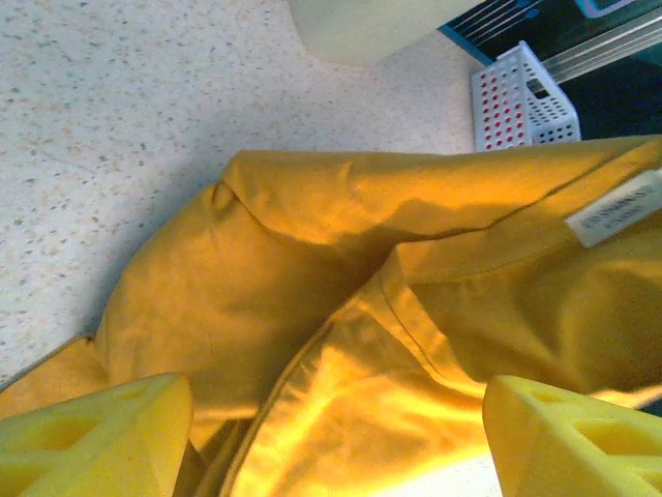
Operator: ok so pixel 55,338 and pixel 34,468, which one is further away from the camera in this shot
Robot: pixel 55,338
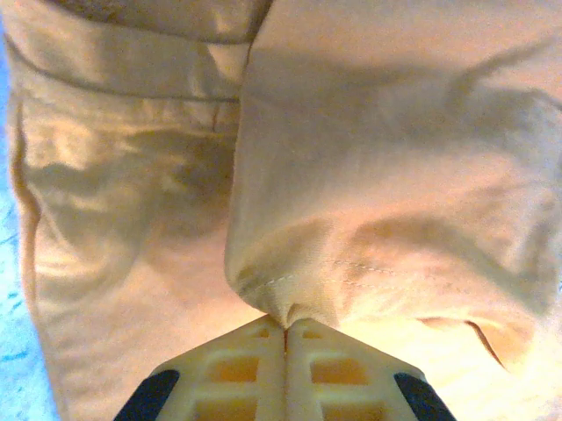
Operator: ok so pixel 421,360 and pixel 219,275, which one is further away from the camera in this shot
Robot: pixel 421,360
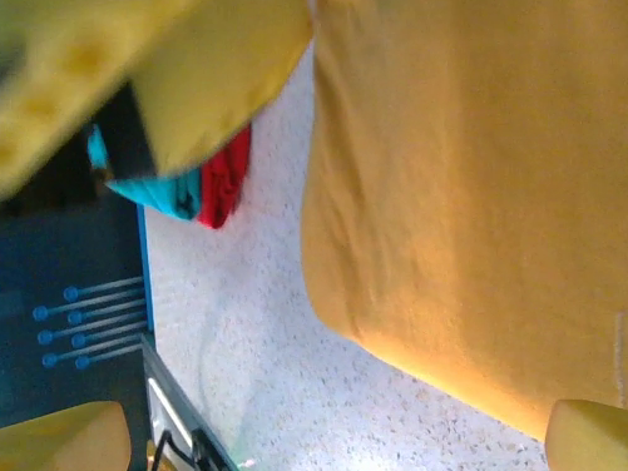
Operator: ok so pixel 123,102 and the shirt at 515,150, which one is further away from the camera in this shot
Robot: shirt at 515,150
